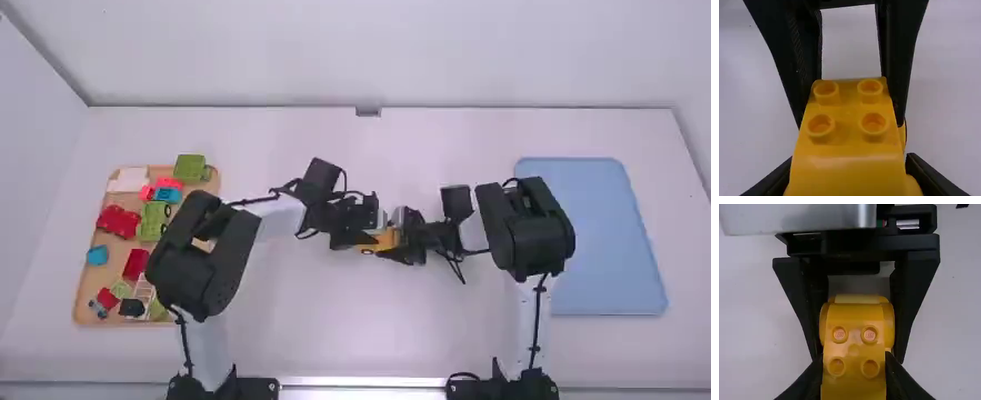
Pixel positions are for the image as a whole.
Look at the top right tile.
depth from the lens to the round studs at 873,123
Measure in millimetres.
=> 63 millimetres.
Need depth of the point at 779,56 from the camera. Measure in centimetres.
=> 6.3 centimetres.
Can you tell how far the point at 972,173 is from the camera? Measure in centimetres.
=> 10.2 centimetres.
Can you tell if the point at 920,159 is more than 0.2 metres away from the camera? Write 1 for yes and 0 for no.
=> 0
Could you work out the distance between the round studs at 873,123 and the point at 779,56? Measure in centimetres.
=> 4.2 centimetres.
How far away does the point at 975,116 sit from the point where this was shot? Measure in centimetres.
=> 13.3 centimetres.
